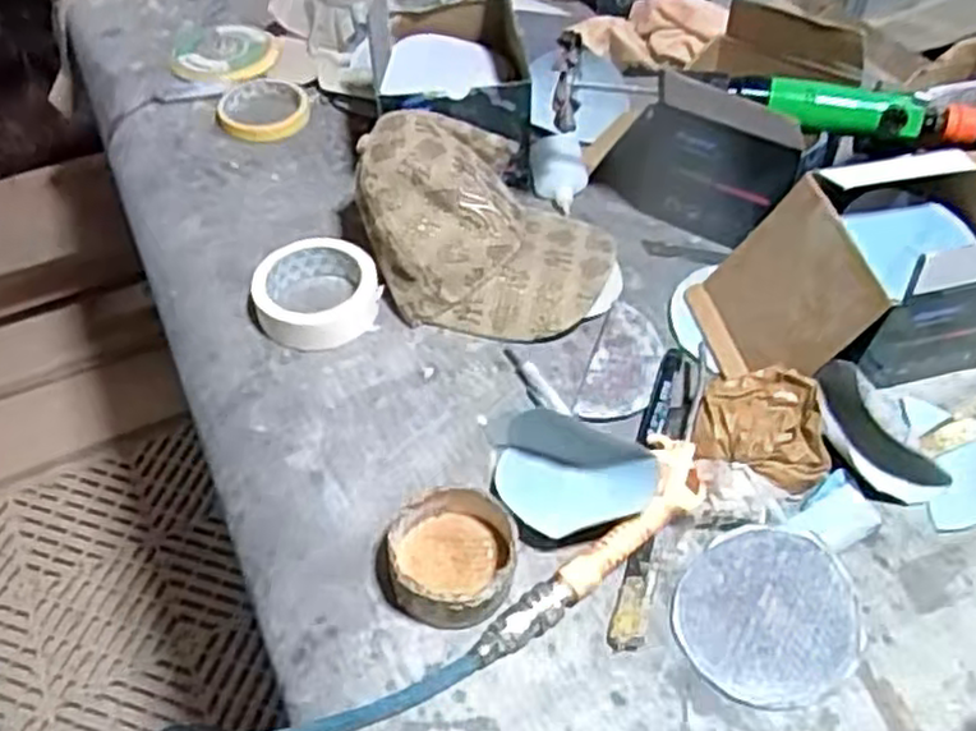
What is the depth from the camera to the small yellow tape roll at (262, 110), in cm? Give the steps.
Edge pixels: (215, 110), (310, 110)
Real span across the line of sight ≈ 9.7 cm
Span in pixels = 310 − 215 = 95 px
Focal length ≈ 880 px
Depth = focal length × real span / span in pixels = 880 × 9.7 / 95 = 89.9 cm
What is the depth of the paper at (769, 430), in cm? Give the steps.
Edge pixels: (690, 435), (823, 435)
Real span across the line of sight ≈ 9.4 cm
Span in pixels = 823 − 690 = 133 px
Depth = focal length × real span / span in pixels = 880 × 9.4 / 133 = 62.2 cm
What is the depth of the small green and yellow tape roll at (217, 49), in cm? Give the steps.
Edge pixels: (171, 54), (278, 54)
Real span across the line of sight ≈ 11.7 cm
Span in pixels = 278 − 171 = 107 px
Depth = focal length × real span / span in pixels = 880 × 11.7 / 107 = 96.2 cm
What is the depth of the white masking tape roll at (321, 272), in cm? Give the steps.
Edge pixels: (249, 292), (382, 292)
Real span across the line of sight ≈ 10.9 cm
Span in pixels = 382 − 249 = 133 px
Depth = focal length × real span / span in pixels = 880 × 10.9 / 133 = 72.1 cm
